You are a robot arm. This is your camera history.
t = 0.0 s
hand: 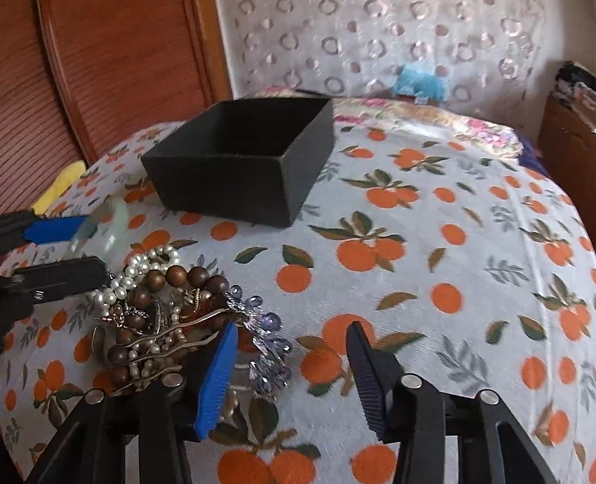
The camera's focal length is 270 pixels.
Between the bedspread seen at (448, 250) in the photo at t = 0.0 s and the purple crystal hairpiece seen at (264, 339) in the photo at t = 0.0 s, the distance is 13.3 centimeters.
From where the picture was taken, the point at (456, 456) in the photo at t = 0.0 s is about 8.2 centimeters away.
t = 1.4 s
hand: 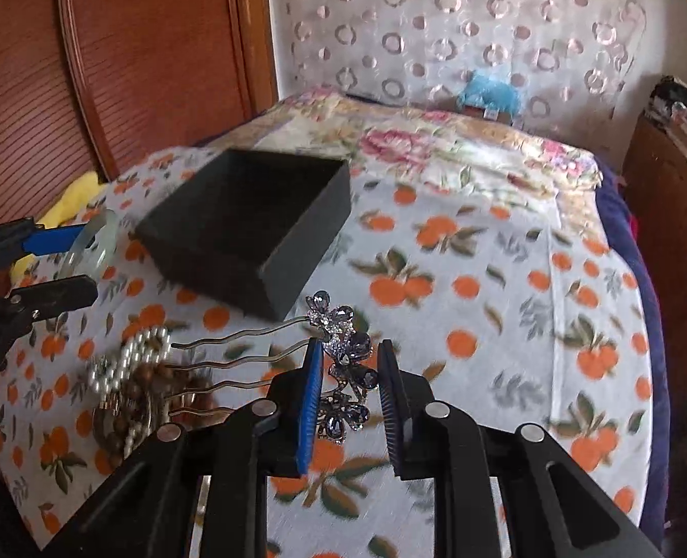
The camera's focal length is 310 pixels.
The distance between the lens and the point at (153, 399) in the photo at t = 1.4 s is 15.8 centimeters.
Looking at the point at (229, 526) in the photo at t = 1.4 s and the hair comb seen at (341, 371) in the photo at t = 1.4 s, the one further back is the hair comb seen at (341, 371) in the photo at t = 1.4 s.
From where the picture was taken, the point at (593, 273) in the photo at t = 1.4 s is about 21.9 centimeters away.
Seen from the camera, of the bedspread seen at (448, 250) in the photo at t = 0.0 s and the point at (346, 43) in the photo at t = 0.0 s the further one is the point at (346, 43) in the photo at t = 0.0 s.
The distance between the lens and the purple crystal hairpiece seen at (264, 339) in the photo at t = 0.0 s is 13.2 centimeters.
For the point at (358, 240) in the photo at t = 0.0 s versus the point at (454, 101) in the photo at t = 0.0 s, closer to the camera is the point at (358, 240) in the photo at t = 0.0 s.
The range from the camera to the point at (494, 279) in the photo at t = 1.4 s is 22.4 centimeters.
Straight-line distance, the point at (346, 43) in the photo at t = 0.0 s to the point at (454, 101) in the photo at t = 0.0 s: 85.8 centimeters.
